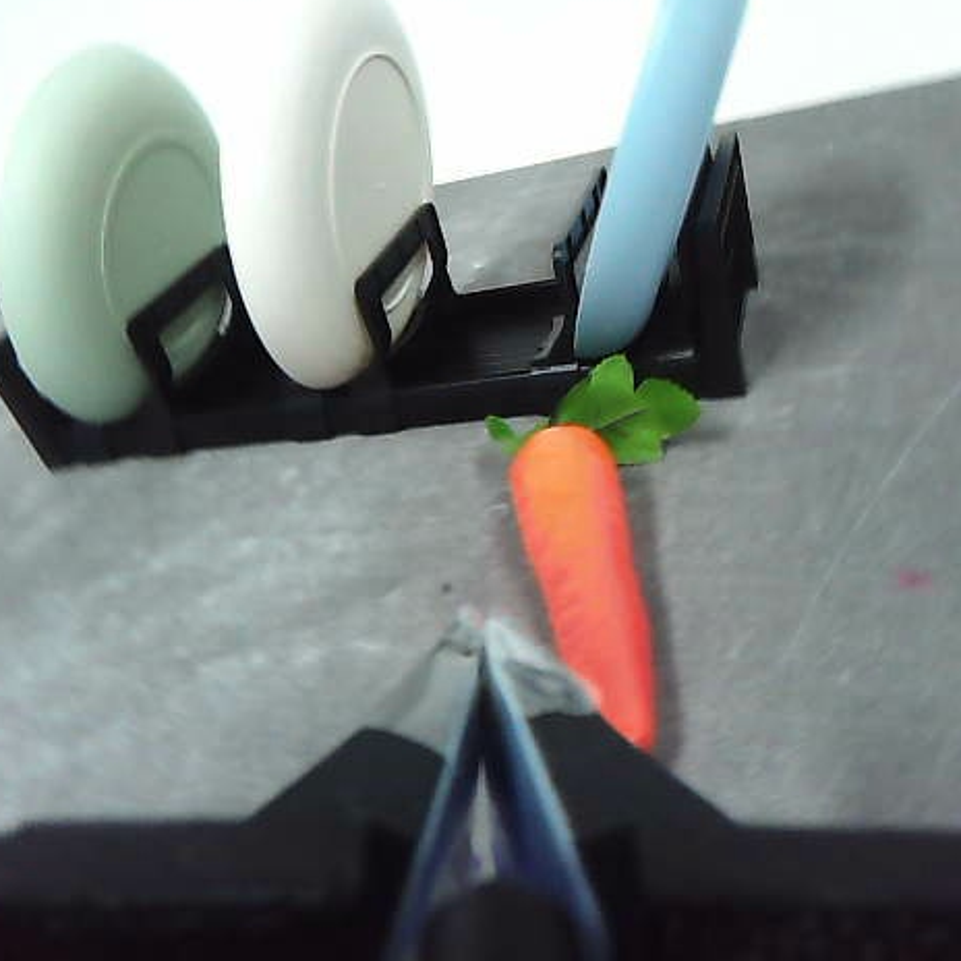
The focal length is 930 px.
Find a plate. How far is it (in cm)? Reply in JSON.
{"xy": [110, 175], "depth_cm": 43.7}
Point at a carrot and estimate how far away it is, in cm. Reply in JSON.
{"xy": [607, 423], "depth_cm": 37.2}
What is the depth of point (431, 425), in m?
0.460
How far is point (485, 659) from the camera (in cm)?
11.5
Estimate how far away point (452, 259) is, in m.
0.644
